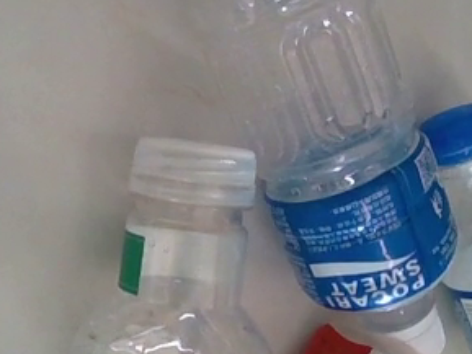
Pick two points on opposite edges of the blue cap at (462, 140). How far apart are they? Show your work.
Physical size ≈ 2.2 cm
Edge pixels: (450, 110), (470, 158)
Apparent size = √((470 - 450)² + (158 - 110)²) = 52 px
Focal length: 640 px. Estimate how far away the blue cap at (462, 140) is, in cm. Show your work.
Distance = focal length × physical size / apparent size = 640 × 2.2 / 52 = 27.1 cm
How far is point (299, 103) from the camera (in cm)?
19.8
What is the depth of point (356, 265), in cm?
21.4
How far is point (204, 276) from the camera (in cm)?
20.1
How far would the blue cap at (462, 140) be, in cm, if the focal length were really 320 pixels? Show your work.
Distance = focal length × physical size / apparent size = 320 × 2.2 / 52 = 13.5 cm
